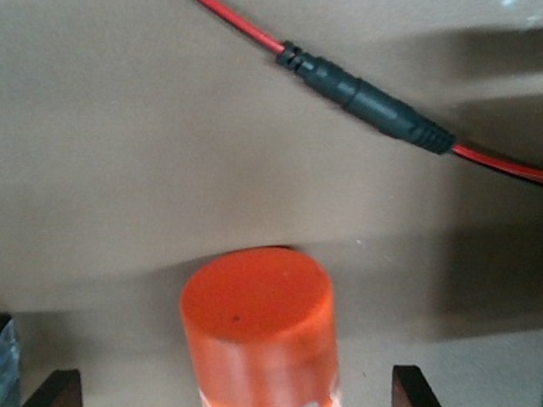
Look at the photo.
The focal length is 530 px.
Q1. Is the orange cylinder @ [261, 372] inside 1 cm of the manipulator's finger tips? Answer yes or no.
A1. No.

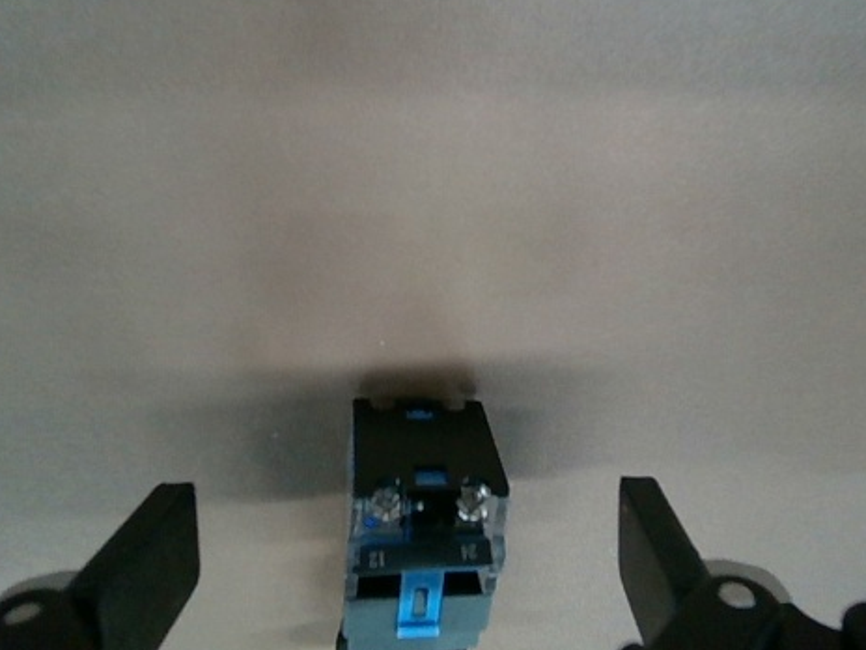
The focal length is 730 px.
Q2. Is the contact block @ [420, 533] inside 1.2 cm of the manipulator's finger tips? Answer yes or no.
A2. No.

